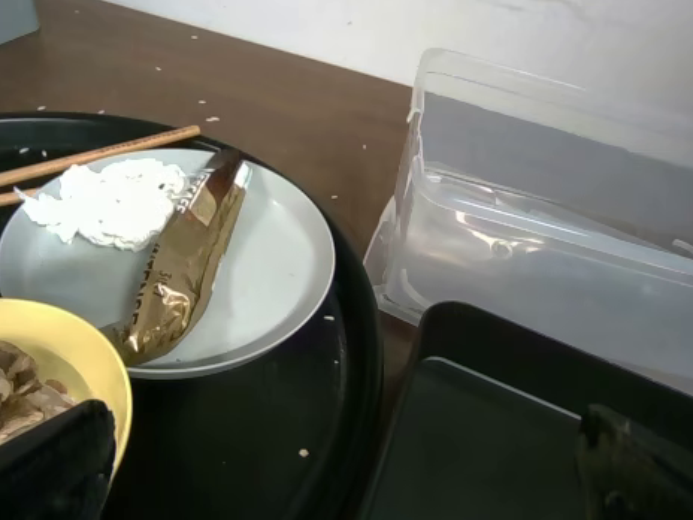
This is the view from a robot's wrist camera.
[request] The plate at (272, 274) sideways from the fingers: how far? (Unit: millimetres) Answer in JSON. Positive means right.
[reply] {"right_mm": -46}
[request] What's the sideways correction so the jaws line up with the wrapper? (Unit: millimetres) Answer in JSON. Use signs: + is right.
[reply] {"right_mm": -86}
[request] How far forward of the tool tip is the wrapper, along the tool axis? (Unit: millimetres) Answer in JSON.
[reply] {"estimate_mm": 167}
